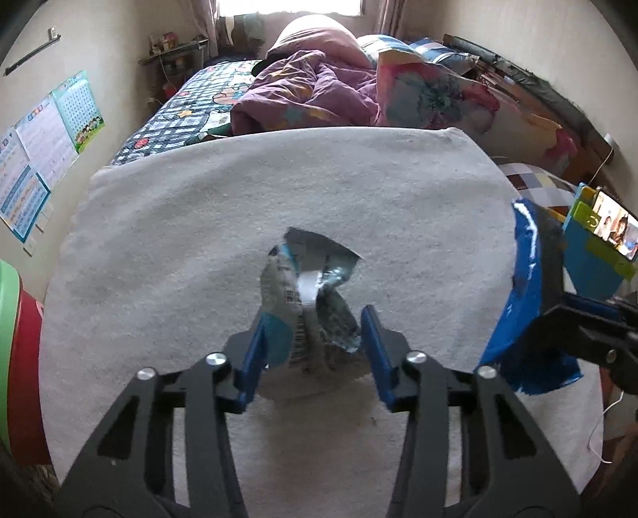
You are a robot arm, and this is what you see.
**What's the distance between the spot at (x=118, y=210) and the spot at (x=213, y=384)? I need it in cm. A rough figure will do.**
Approximately 21 centimetres.

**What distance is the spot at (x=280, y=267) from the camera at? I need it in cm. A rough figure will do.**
The spot at (x=280, y=267) sits about 10 centimetres away.

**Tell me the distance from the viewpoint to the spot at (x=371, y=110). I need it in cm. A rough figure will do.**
74 centimetres or so.

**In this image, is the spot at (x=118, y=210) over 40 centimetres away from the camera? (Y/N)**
N

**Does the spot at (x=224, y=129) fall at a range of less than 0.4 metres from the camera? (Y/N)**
N

